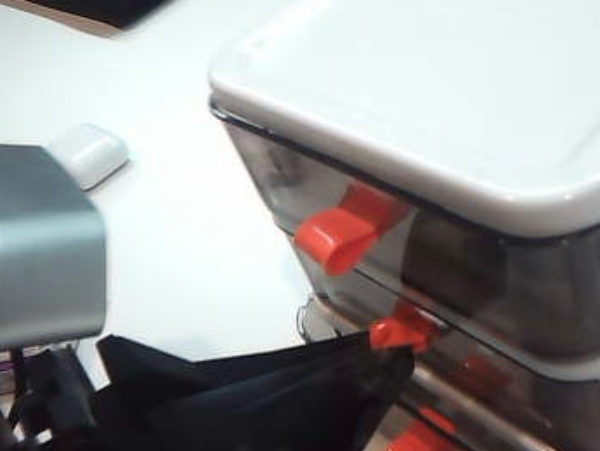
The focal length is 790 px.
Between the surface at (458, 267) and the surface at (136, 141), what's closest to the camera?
The surface at (458, 267)

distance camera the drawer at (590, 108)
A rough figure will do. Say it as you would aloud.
One hundred sixty-six millimetres

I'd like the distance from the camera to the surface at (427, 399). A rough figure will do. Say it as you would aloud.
Two hundred fifty-seven millimetres

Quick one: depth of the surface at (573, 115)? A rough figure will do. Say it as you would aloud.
One hundred sixty-seven millimetres

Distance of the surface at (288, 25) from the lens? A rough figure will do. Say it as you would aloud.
Two hundred thirty-seven millimetres

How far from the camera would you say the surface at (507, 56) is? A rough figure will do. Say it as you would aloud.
One hundred ninety-one millimetres

